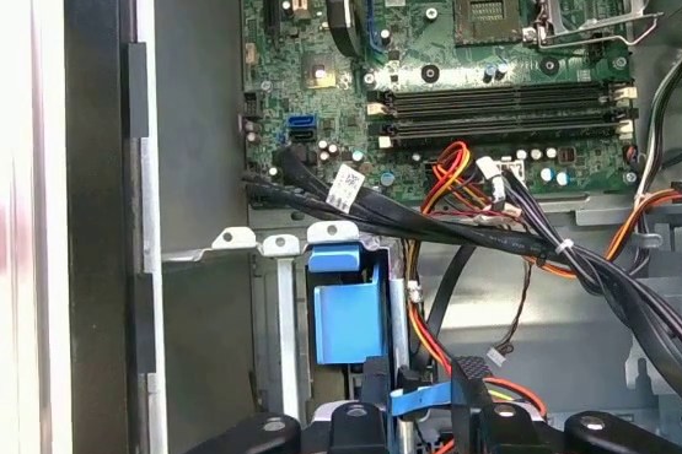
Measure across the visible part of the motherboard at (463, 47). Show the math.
Physical size ≈ 24.1 cm
Endpoints: (243, 47), (627, 47)
Apparent size = 627 - 243 = 384 px
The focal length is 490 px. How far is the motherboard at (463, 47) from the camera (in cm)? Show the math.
Distance = focal length × physical size / apparent size = 490 × 24.1 / 384 = 30.8 cm
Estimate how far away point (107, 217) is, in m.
0.152
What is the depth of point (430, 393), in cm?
16.1
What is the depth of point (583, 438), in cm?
10.1
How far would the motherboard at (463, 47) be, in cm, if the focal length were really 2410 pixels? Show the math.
Distance = focal length × physical size / apparent size = 2410 × 24.1 / 384 = 151.3 cm
